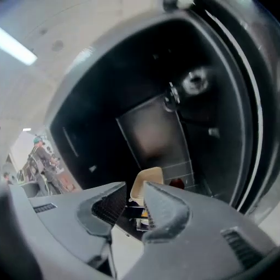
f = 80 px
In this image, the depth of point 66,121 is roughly 18 centimetres.
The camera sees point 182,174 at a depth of 44 centimetres.
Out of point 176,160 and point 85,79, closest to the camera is point 85,79.
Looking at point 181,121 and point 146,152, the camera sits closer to point 181,121.
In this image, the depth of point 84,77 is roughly 10 centimetres.
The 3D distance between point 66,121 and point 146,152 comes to 40 centimetres.
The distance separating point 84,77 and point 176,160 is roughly 50 centimetres.
